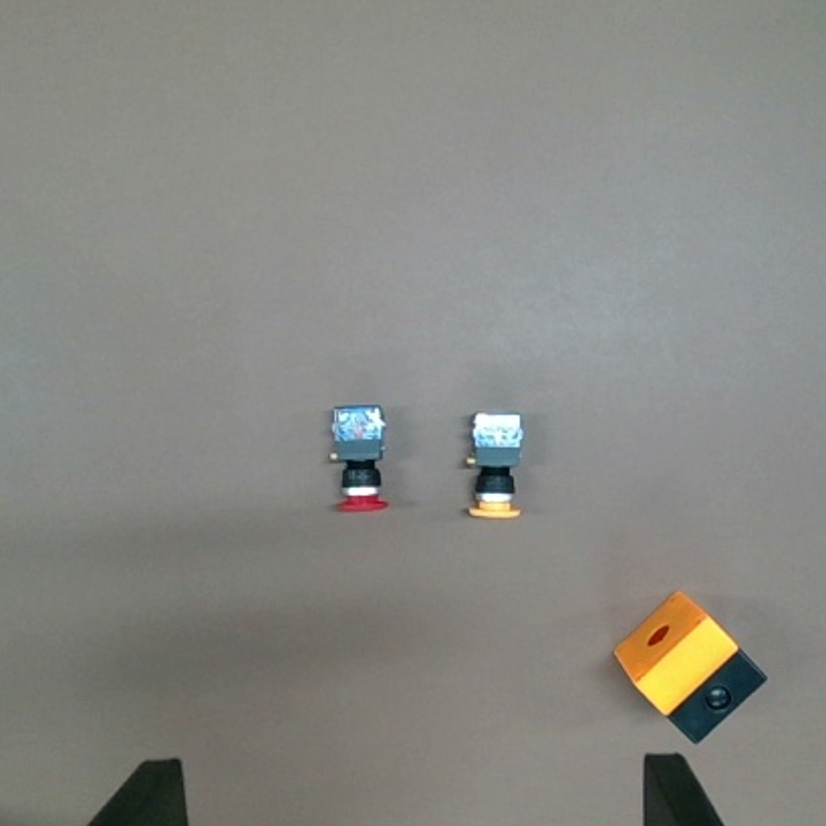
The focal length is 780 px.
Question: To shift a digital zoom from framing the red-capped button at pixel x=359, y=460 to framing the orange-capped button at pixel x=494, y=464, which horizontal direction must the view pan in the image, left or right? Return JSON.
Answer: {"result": "right"}

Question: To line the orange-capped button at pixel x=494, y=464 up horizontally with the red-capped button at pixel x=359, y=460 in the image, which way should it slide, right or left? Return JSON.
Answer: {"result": "left"}

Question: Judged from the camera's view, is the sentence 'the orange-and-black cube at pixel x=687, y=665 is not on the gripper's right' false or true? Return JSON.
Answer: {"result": "false"}

